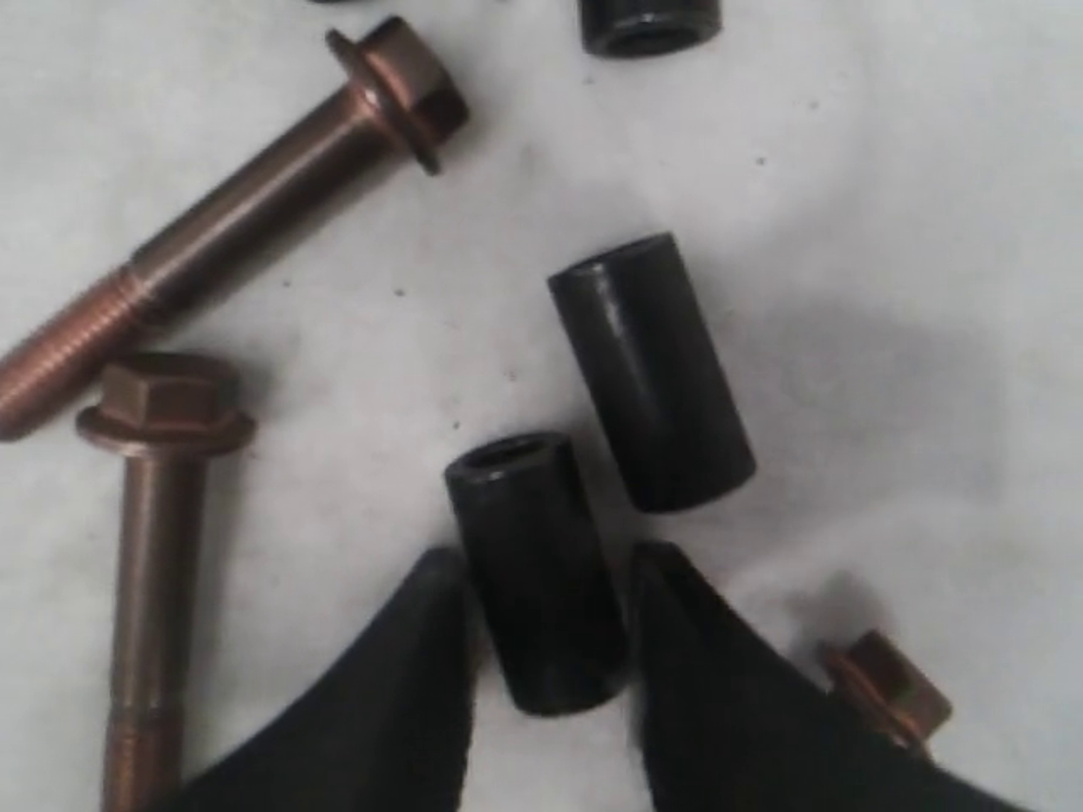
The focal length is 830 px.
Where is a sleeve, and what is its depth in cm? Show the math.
Location: (527, 584)
Endpoints: (501, 441), (580, 710)
Apparent size = √((580 − 501)² + (710 − 441)²) = 280 px
Actual size ≈ 3.6 cm
Depth = focal length × actual size ÷ apparent size = 830 × 3.6 ÷ 280 = 10.7 cm
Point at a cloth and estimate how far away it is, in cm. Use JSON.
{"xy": [880, 256], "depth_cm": 12.3}
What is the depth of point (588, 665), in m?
0.106
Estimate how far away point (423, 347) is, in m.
0.116
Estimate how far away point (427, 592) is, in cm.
9.8
